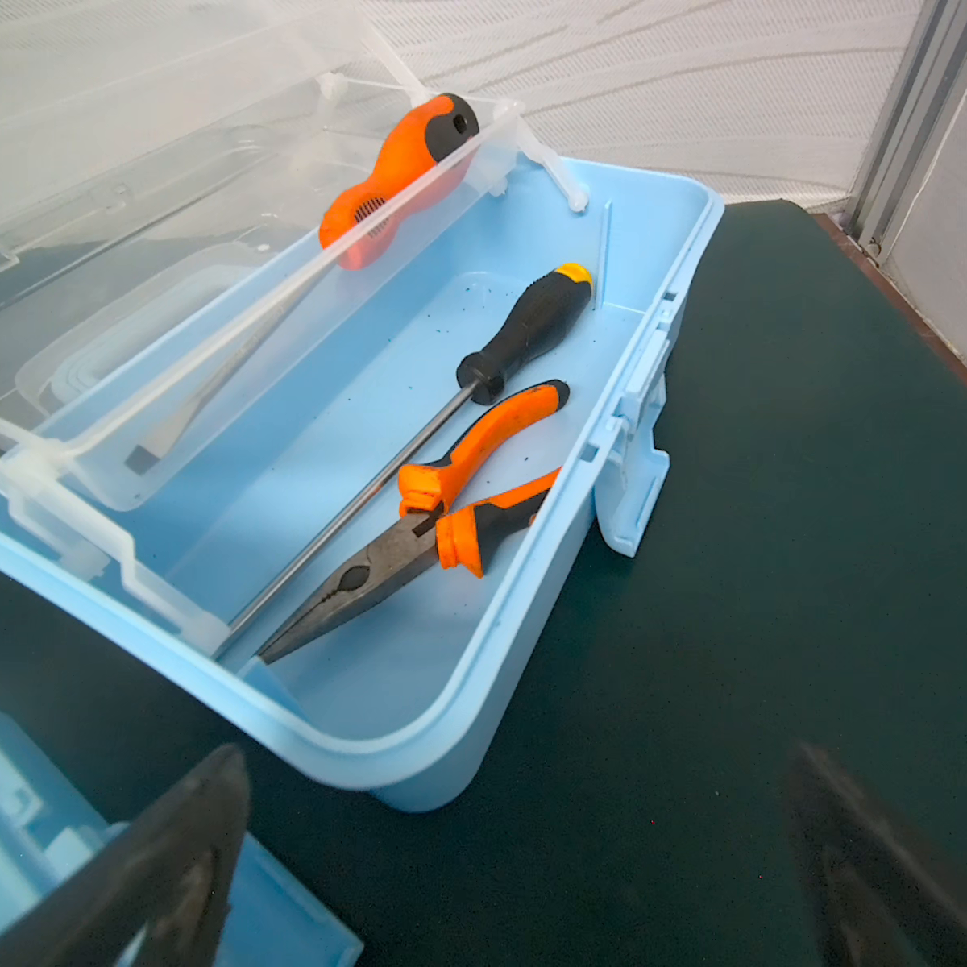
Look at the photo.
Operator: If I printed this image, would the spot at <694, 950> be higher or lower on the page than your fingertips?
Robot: In the image, the spot at <694, 950> appears lower than the fingertips.
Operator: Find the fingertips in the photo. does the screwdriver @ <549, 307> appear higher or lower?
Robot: In the photo, the screwdriver @ <549, 307> appears higher than the fingertips.
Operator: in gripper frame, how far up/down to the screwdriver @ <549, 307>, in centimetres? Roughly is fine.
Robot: Go 4 cm up.
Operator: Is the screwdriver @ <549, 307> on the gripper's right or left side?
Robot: Going by the photo, right.
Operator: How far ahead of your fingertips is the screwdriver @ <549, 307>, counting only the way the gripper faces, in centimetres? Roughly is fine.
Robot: Roughly 21 cm.
